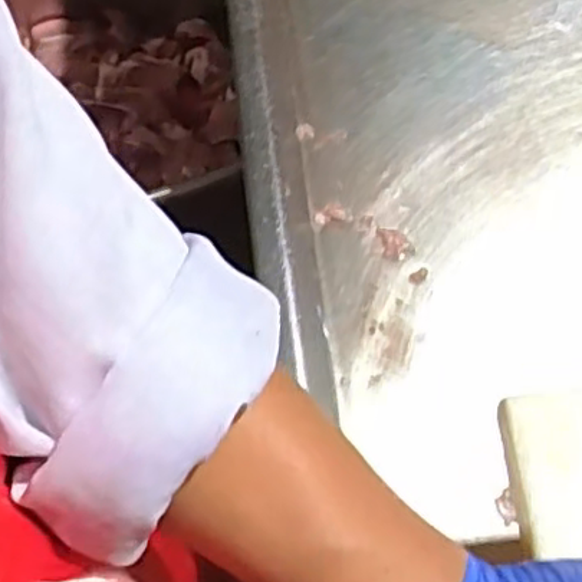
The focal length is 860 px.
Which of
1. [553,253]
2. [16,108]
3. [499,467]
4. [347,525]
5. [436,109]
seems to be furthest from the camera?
[436,109]

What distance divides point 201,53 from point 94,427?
1300 millimetres

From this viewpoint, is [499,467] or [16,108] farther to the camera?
[499,467]

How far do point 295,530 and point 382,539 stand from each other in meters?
0.033

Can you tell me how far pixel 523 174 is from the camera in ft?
2.124

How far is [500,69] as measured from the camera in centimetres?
69.2

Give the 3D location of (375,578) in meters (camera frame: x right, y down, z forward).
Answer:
(0.028, 0.093, 0.293)

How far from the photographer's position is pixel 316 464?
1.021ft

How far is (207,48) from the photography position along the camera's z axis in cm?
149.3

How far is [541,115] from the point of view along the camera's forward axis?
671mm

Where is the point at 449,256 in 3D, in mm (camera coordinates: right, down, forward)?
(113, -25, 618)

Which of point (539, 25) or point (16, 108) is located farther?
point (539, 25)

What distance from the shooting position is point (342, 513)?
303 mm

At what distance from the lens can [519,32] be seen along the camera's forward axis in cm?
70.3

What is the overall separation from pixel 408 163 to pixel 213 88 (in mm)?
884

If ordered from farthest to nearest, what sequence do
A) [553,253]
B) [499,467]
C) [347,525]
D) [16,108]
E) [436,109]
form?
[436,109] > [553,253] > [499,467] > [347,525] > [16,108]

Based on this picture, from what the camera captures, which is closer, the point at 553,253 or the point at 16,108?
the point at 16,108

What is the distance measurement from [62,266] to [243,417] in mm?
80

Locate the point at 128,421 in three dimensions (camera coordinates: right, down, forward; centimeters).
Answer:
(-5.1, 4.0, 27.8)

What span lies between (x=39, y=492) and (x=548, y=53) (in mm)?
564

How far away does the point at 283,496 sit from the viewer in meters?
0.296

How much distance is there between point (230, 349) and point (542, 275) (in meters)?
0.373

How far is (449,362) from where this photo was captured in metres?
0.584
